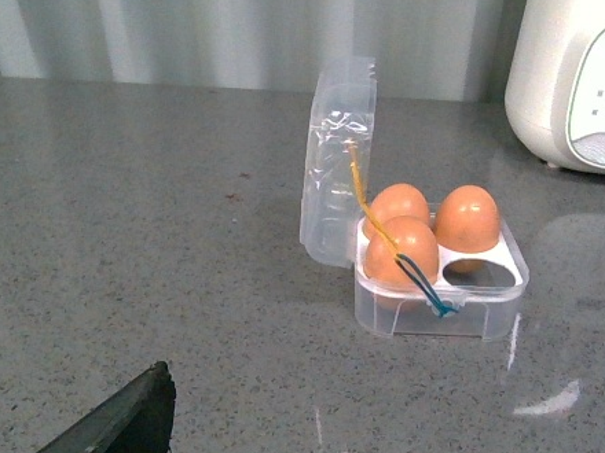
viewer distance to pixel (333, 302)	13.6 in
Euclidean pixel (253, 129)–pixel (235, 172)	5.0 in
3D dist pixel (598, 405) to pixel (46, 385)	11.2 in
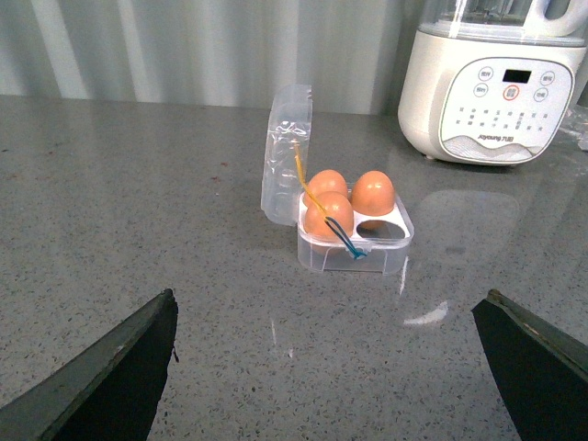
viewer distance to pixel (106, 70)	28.7 in
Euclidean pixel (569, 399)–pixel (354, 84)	28.8 in
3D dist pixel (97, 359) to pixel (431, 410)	8.2 in
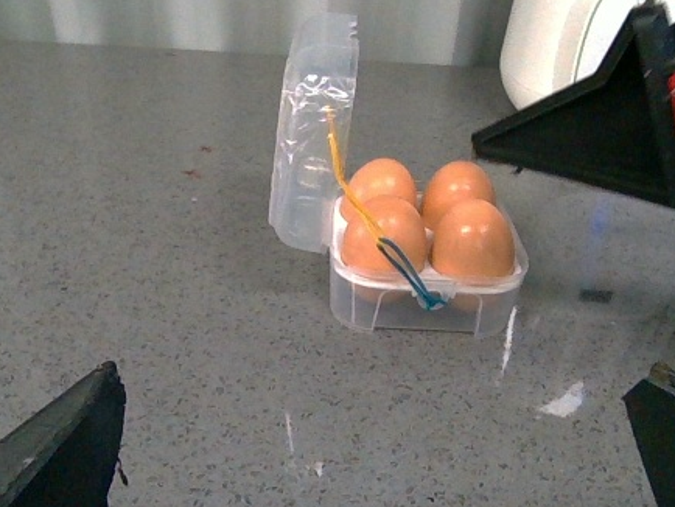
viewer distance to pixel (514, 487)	9.7 in
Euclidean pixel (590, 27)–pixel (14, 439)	19.5 in
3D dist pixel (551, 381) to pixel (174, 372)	7.0 in
